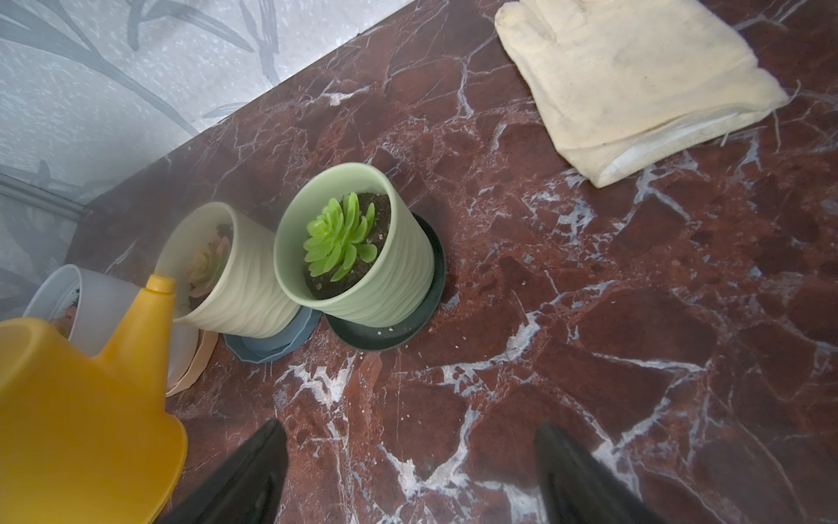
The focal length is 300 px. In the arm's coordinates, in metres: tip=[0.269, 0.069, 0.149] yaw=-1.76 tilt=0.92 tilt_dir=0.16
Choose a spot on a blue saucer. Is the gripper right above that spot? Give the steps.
Blue saucer: at (271, 348)
Going straight down, the gripper lands at: (490, 409)
Offset right in the image ≈ -0.218 m
Offset up in the image ≈ 0.048 m
Image right, in the arm's axes = (cos(yaw), sin(yaw)) = (cos(-1.76), sin(-1.76)) = (-0.188, -0.982)
Image up, in the arm's axes = (-sin(yaw), cos(yaw)) = (0.982, -0.188)
Move = offset right * image right + offset up * image up = -0.218 * (-0.188, -0.982) + 0.048 * (0.982, -0.188) = (0.088, 0.205) m
Goal = tip + move = (0.269, 0.069) + (0.088, 0.205) = (0.357, 0.274) m
Length of the move = sqrt(0.088^2 + 0.205^2) = 0.223 m
Lined up (within 0.02 m)? 0.223 >= 0.02, so no
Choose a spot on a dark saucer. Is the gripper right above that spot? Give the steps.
Dark saucer: at (422, 317)
Going straight down, the gripper lands at: (490, 409)
Offset right in the image ≈ -0.049 m
Offset up in the image ≈ 0.065 m
Image right, in the arm's axes = (cos(yaw), sin(yaw)) = (cos(-1.76), sin(-1.76)) = (-0.188, -0.982)
Image up, in the arm's axes = (-sin(yaw), cos(yaw)) = (0.982, -0.188)
Move = offset right * image right + offset up * image up = -0.049 * (-0.188, -0.982) + 0.065 * (0.982, -0.188) = (0.073, 0.036) m
Goal = tip + move = (0.269, 0.069) + (0.073, 0.036) = (0.342, 0.105) m
Length of the move = sqrt(0.073^2 + 0.036^2) = 0.081 m
Lined up (within 0.02 m)? 0.081 >= 0.02, so no
